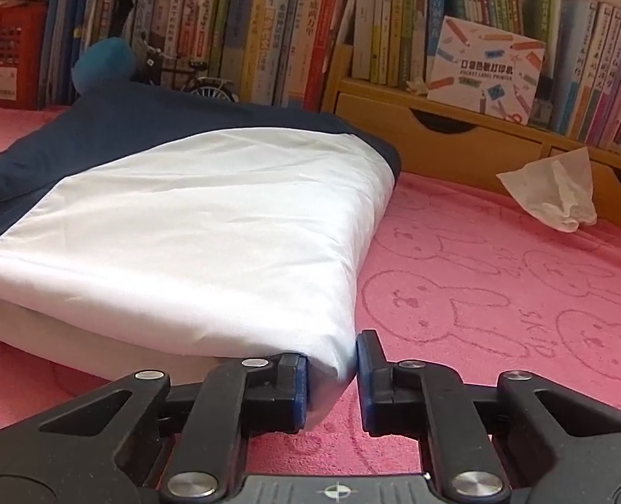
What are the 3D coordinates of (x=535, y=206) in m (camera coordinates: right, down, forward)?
(0.225, -0.044, 0.449)

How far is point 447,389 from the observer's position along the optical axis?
87 mm

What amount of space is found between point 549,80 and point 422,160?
18.3 centimetres

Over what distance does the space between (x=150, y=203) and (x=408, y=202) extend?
299mm

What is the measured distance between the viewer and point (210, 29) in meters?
0.516

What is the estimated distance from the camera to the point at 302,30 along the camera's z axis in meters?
0.507

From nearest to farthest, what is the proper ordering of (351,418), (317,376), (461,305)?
1. (317,376)
2. (351,418)
3. (461,305)

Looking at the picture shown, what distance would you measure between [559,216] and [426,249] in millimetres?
170

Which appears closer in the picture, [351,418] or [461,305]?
[351,418]

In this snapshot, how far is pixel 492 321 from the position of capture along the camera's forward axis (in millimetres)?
288

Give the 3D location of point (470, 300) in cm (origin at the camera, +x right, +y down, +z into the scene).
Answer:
(10.5, 3.3, 30.7)

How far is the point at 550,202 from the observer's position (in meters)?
0.455

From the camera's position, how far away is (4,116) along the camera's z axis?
481 millimetres

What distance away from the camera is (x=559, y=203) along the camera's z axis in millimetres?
454

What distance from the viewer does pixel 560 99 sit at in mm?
481

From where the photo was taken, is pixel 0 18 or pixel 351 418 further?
pixel 0 18

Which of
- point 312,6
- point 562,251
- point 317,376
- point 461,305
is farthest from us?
point 312,6

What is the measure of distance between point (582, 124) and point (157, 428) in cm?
54.9

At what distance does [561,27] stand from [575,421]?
546 mm

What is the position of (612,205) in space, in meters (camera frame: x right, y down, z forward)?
(0.343, -0.050, 0.476)

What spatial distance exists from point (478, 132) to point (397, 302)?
279 mm

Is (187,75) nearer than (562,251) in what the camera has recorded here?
No

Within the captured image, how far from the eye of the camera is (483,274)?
34.4 centimetres
